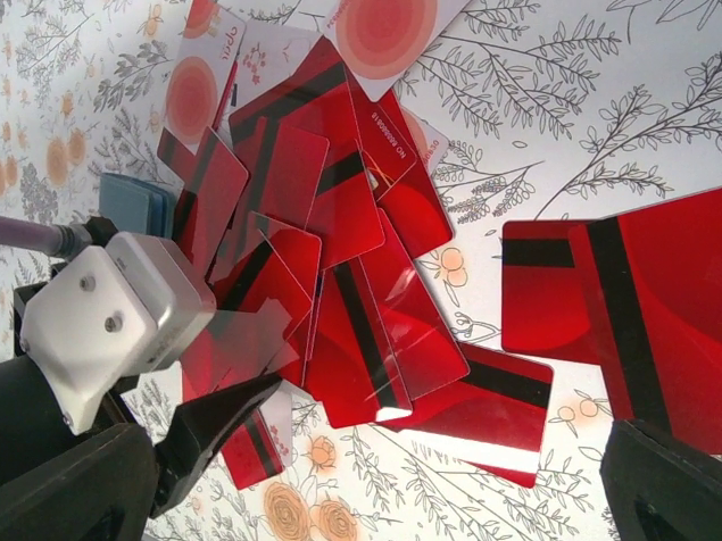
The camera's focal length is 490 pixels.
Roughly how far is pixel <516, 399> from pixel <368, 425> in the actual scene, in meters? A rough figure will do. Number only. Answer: 0.08
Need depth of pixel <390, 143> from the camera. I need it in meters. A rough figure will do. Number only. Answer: 0.22
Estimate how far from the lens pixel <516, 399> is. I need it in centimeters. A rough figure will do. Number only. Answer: 20
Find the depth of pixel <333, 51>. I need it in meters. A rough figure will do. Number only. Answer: 0.24
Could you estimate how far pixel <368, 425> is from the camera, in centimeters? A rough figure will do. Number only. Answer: 25
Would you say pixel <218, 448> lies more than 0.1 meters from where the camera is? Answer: yes
